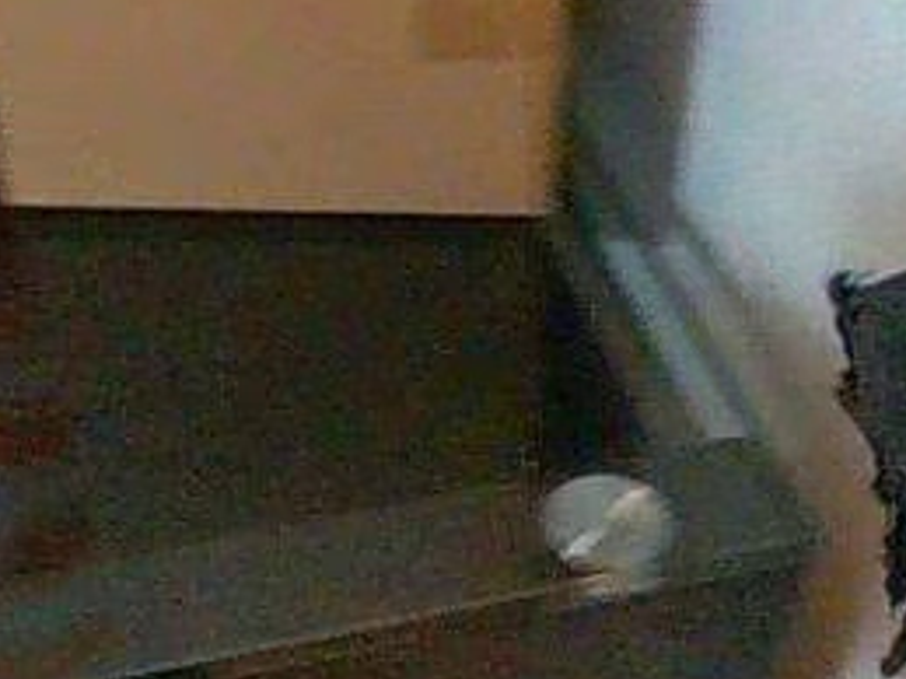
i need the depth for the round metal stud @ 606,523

354 mm or so.

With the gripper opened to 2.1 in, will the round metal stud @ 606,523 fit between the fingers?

yes

